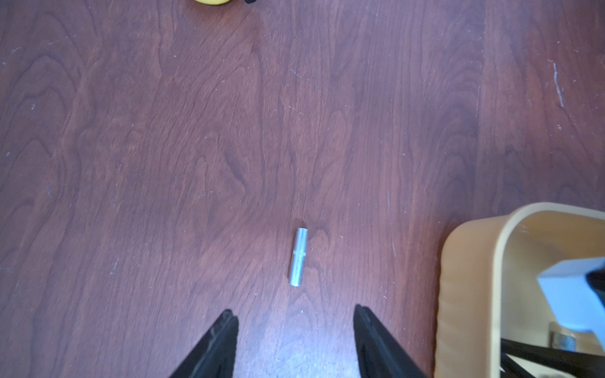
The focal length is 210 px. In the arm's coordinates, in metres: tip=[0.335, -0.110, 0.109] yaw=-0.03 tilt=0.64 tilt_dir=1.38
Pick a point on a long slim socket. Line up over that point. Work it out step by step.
Long slim socket: at (299, 252)
Going straight down, the gripper lands at: (286, 269)
Offset right in the image ~ 0.011 m
Offset up in the image ~ 0.014 m
Image right, in the arm's axes = (cos(yaw), sin(yaw)) = (cos(-0.03), sin(-0.03)) = (1.000, -0.030)
Image up, in the arm's axes = (-sin(yaw), cos(yaw)) = (0.030, 1.000)
Move = offset right * image right + offset up * image up = 0.011 * (1.000, -0.030) + 0.014 * (0.030, 1.000) = (0.011, 0.014) m
Goal = tip + move = (0.335, -0.110) + (0.011, 0.014) = (0.346, -0.096) m
Distance to move = sqrt(0.011**2 + 0.014**2) = 0.018 m
Already lined up (within 0.02 m)? 0.018 < 0.02, so yes
